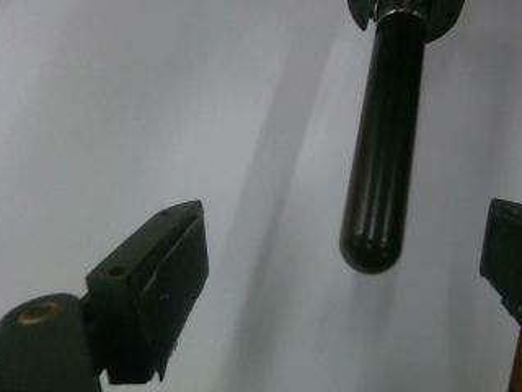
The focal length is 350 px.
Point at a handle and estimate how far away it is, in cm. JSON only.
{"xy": [372, 237], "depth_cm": 8.6}
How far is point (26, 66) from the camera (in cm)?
17.0
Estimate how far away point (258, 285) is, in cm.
15.1
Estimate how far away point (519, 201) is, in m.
0.166
